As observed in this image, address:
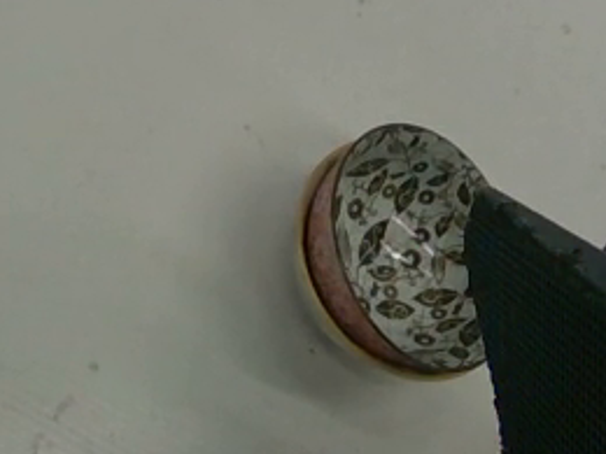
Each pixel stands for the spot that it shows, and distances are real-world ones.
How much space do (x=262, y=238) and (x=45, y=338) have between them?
123mm

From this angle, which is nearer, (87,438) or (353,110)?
(87,438)

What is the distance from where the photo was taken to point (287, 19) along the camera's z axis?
0.53 meters

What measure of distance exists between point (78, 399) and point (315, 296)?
113 millimetres

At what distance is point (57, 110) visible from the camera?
0.44m

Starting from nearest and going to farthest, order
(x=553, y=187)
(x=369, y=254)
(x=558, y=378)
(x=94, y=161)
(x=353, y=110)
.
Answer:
1. (x=558, y=378)
2. (x=94, y=161)
3. (x=369, y=254)
4. (x=353, y=110)
5. (x=553, y=187)

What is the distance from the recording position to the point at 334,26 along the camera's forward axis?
0.55 meters

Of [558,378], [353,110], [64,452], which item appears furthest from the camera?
[353,110]

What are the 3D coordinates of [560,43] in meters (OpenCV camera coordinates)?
(0.179, -0.129, 0.636)

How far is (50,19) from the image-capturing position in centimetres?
45.5

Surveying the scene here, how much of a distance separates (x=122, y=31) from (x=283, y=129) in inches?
4.05

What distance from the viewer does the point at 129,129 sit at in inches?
17.95

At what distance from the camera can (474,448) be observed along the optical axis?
1.601 ft

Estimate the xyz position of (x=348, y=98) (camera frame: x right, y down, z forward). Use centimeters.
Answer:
(2.6, -7.6, 53.0)

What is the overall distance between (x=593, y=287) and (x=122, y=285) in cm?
34.5

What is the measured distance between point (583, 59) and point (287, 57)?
0.24 metres

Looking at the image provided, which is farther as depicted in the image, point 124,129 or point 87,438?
point 124,129

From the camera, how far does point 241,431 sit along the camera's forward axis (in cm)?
43.1

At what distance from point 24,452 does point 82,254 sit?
0.297 feet

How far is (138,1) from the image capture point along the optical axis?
19.11 inches

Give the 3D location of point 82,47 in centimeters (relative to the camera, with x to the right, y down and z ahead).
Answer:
(-11.5, -9.3, 45.9)

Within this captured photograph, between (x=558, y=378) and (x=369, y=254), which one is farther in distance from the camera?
(x=369, y=254)

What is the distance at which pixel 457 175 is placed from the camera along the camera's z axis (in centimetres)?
46.7
